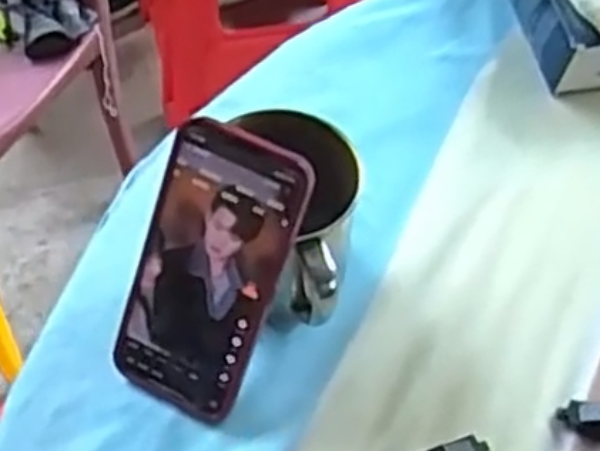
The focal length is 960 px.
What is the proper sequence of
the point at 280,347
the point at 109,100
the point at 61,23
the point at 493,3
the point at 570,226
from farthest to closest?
the point at 109,100 > the point at 61,23 > the point at 493,3 > the point at 570,226 > the point at 280,347

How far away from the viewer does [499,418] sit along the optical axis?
55.9 centimetres

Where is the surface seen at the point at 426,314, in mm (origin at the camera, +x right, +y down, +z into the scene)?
(79, 56, 601)

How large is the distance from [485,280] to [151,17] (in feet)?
5.13

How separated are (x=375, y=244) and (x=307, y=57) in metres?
0.19

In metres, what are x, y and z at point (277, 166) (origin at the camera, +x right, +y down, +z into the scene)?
(-0.012, -0.030, 0.492)

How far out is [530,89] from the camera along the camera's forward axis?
0.72 metres

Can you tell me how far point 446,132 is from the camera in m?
0.69

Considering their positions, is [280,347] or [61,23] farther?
[61,23]

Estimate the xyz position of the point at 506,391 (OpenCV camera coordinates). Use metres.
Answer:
(0.122, 0.098, 0.570)

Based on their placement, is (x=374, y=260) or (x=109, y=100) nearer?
(x=374, y=260)

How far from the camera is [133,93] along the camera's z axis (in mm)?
2086

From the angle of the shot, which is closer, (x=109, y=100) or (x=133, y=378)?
(x=133, y=378)

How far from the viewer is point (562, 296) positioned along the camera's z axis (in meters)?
0.61

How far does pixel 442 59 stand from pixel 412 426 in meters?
0.31

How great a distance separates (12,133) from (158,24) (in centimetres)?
85.2

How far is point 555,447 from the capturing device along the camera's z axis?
1.800 feet

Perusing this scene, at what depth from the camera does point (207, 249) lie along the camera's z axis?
515mm

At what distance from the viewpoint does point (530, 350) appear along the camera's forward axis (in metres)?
0.59

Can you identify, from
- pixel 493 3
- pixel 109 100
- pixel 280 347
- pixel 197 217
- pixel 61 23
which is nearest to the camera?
pixel 197 217

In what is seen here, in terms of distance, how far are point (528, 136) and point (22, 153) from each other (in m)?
1.28

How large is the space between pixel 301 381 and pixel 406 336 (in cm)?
7.4

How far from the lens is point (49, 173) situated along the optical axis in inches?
70.91
